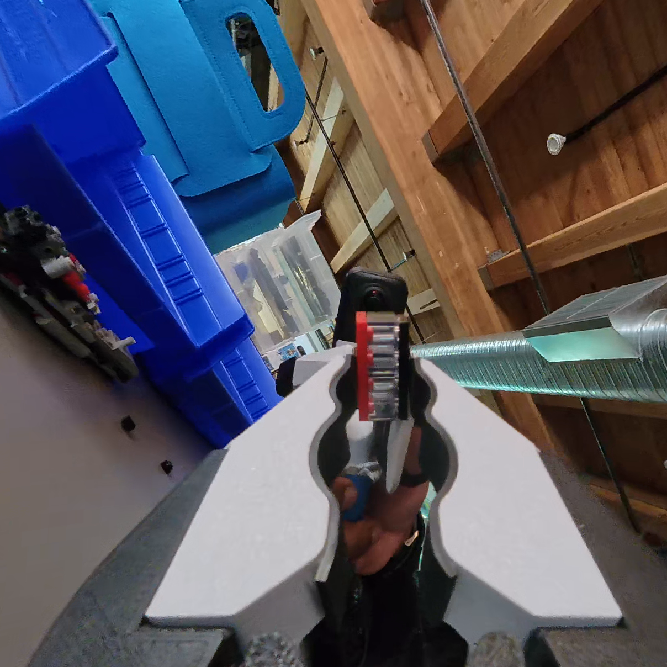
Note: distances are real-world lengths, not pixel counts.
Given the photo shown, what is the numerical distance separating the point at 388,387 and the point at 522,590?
83 millimetres

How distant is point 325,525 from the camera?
74 mm

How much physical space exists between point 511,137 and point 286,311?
8.876 ft

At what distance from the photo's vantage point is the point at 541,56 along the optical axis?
2.941 meters

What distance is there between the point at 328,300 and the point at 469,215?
8.844ft

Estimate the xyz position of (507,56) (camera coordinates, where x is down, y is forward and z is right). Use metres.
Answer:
(-1.657, 2.930, 1.089)

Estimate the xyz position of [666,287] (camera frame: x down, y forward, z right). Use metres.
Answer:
(-0.218, 1.993, 1.575)

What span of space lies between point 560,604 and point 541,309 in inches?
170.15

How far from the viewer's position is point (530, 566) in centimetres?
6.2

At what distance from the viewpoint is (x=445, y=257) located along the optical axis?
4.161 metres

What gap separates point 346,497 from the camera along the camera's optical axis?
23.4 centimetres

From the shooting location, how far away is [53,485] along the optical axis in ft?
0.564

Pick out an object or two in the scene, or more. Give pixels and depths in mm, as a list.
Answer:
- red plate (361, 367): 139 mm
- half-built model (43, 281): 242 mm
- blue bins (26, 109): 237 mm

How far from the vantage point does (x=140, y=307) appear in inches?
13.43

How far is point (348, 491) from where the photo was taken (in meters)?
0.234
